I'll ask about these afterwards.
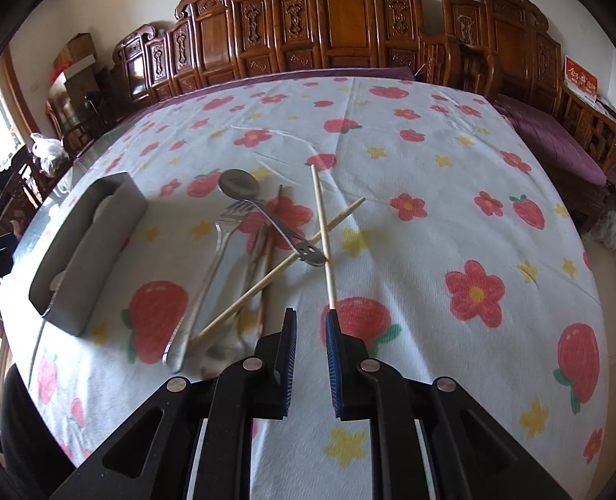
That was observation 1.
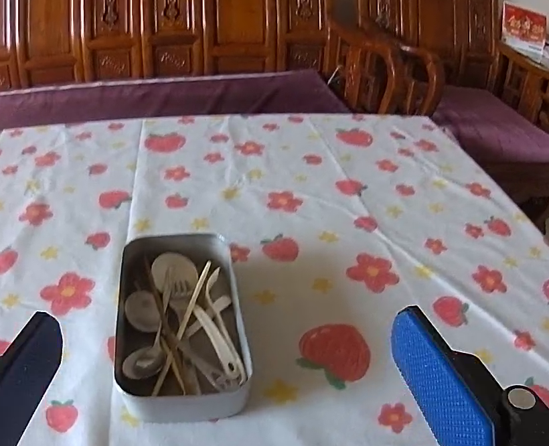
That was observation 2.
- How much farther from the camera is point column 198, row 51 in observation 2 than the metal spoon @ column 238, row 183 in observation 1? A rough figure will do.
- 1.11 metres
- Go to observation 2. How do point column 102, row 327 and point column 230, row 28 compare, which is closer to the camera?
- point column 102, row 327
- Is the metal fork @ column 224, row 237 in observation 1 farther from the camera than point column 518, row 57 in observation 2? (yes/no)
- no
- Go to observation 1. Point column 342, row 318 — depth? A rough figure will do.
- 0.16 metres
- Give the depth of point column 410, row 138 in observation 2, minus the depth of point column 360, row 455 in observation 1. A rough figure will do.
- 0.75 metres
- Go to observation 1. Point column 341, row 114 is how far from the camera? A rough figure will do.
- 0.34 metres
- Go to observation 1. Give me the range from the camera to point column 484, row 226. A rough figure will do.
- 0.19 metres
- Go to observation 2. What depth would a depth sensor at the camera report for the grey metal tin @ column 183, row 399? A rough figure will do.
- 0.32 metres
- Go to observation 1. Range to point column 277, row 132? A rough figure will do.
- 0.33 metres
